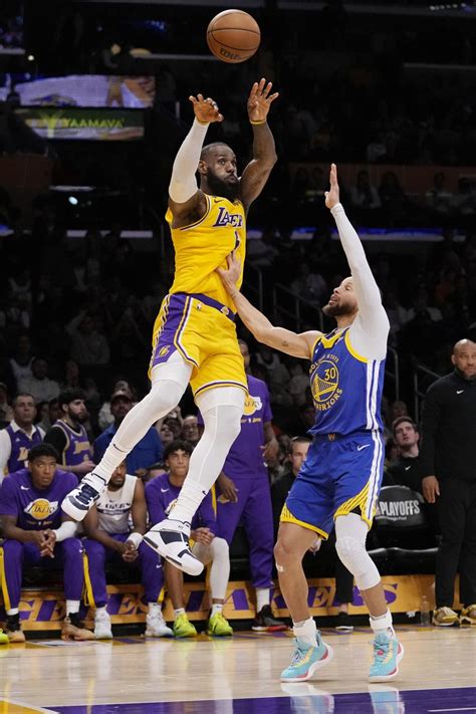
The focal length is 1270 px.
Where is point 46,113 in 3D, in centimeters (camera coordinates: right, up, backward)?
(-313, 398, -2080)

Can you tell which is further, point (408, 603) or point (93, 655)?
point (408, 603)

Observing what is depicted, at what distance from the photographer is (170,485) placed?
35.5ft

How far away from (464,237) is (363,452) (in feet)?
44.5

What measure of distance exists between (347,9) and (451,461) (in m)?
16.2

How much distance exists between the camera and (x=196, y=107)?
682 cm

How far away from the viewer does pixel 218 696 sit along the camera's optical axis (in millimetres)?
6715

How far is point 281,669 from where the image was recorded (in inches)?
316

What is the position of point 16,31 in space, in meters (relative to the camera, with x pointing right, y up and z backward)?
(-3.89, 5.71, -22.33)

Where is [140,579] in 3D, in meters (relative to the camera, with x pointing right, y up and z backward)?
(-0.84, -1.91, -10.88)

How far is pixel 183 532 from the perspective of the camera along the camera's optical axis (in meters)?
6.92

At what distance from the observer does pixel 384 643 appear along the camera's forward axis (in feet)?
24.1

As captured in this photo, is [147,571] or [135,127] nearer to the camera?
[147,571]

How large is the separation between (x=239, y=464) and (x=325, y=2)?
16247 mm

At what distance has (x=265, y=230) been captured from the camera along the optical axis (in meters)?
18.7

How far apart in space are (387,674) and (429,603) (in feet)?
14.6

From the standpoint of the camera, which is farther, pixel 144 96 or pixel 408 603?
pixel 144 96

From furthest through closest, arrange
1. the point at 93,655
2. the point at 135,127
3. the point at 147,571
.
the point at 135,127 → the point at 147,571 → the point at 93,655

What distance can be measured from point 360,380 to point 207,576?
401 cm

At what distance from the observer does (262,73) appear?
2244cm

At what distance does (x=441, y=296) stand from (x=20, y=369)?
6.86m

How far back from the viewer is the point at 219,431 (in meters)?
7.10

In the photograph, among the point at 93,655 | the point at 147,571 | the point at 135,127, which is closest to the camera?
the point at 93,655
